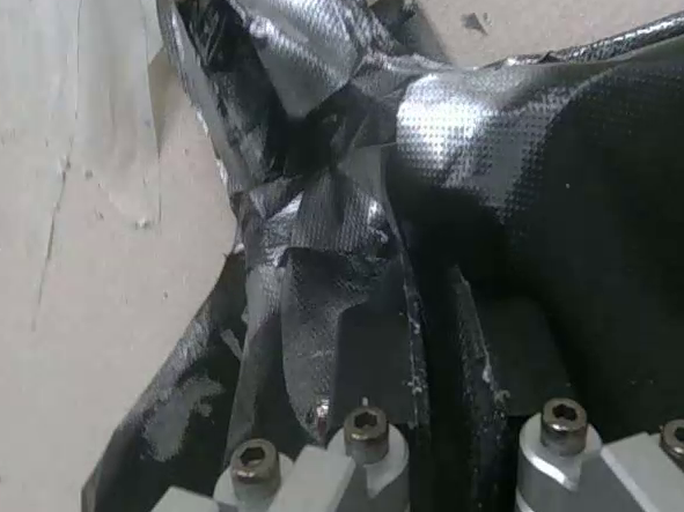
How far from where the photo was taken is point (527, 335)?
10.6cm

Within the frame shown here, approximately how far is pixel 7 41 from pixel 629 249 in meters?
0.181

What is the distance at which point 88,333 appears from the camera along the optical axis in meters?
0.203

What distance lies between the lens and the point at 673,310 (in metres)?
0.109

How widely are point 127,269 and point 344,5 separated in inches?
4.31

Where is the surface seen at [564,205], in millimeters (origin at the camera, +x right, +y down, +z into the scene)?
(45, -8, 110)

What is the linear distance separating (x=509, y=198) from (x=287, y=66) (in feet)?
0.171

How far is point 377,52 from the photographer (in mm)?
123

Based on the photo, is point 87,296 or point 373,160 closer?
point 373,160

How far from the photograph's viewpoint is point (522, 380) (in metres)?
0.097

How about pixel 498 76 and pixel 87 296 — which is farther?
pixel 87 296

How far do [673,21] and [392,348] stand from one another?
0.091 meters

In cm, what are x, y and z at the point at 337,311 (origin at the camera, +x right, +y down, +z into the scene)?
(-0.1, 0.9, 12.0)

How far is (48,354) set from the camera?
8.30 inches

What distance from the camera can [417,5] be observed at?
0.143 m

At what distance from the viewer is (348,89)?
0.122 meters

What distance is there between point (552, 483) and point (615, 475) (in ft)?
0.042

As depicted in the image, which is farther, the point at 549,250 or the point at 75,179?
the point at 75,179

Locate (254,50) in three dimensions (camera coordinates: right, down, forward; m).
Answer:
(-0.019, -0.033, 0.124)

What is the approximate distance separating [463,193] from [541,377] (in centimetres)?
3.3

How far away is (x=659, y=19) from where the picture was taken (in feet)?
0.427
